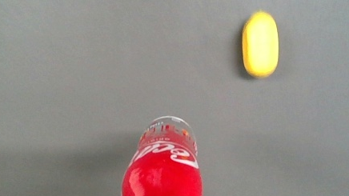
Prompt: Quick check: width of the lemon near x=261, y=44, in m? Just the number.
Response: 0.051

Prompt: how long the lemon near x=261, y=44 is, in m? Just the number.
Response: 0.094

Prompt: How distant is the lemon near x=261, y=44 from the bottle near x=160, y=187, in m? Just the number.
Response: 0.323

Prompt: How far away does the lemon near x=261, y=44 sit from the point where this was shot, in m? Just the number.
Response: 0.419

